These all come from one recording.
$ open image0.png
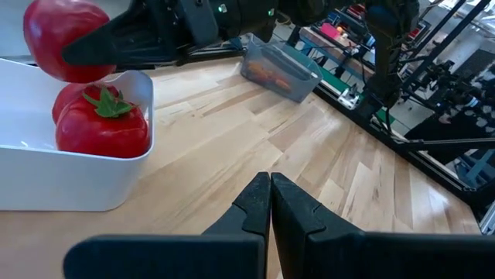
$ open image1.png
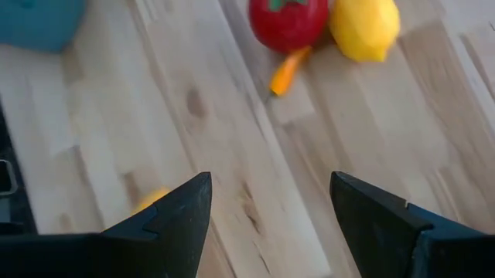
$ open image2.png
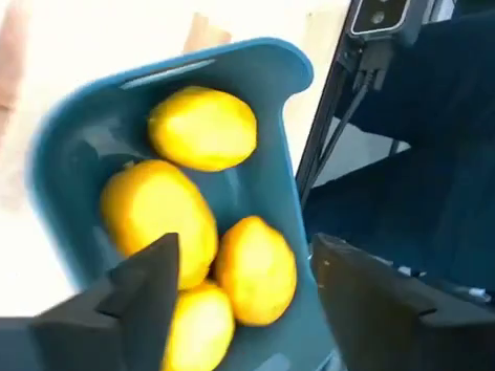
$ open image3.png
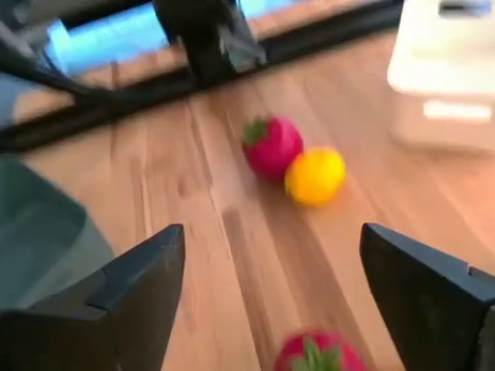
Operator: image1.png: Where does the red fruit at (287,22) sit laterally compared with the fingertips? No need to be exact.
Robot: 16 millimetres right, roughly.
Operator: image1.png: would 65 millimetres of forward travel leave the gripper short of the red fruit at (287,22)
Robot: Yes
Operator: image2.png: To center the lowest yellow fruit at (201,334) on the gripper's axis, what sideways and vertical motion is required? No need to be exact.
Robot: 21 millimetres left and 94 millimetres down, roughly.
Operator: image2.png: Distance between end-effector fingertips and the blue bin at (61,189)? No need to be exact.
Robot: About 126 millimetres.
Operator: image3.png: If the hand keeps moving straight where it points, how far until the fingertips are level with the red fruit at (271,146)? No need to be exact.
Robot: Roughly 250 millimetres ahead of the tips.
